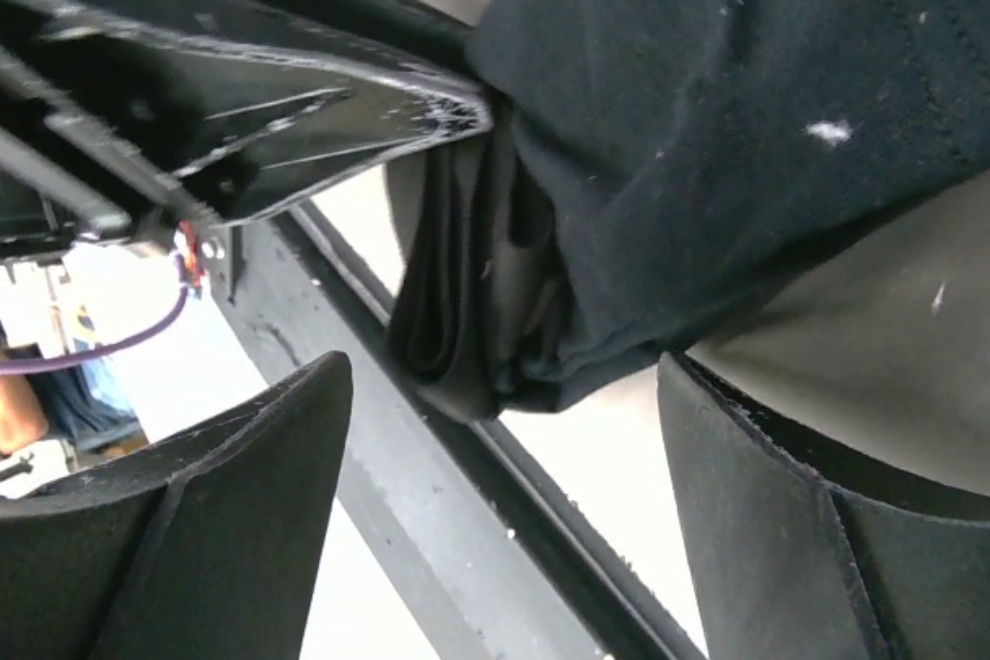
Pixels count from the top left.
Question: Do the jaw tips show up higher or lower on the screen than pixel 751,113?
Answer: Lower

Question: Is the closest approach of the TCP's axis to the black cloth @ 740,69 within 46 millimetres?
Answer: Nope

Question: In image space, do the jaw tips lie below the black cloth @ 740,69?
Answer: Yep

